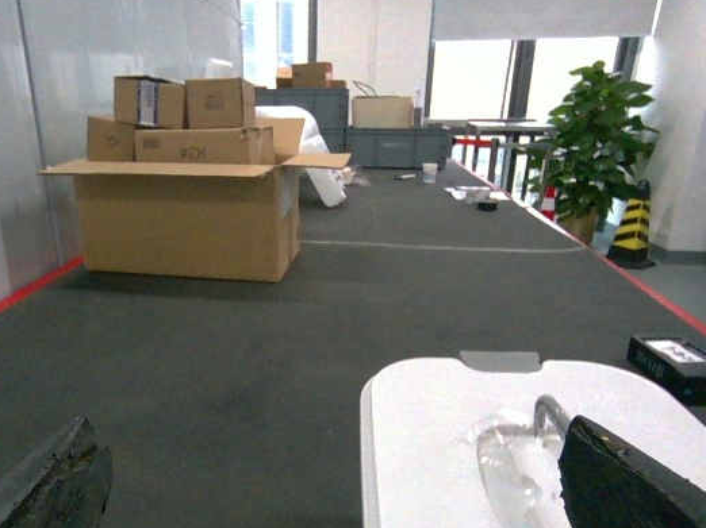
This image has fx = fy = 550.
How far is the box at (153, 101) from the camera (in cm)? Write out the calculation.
True size ≈ 14.8 cm
Edge pixels: (114, 101), (184, 101)
Apparent size = 184 - 114 = 70 px
Depth = focal length * true size / apparent size = 550 * 14.8 / 70 = 116.3 cm
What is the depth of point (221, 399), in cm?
74.3
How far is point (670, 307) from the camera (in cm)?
104.4
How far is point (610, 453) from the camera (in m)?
0.09
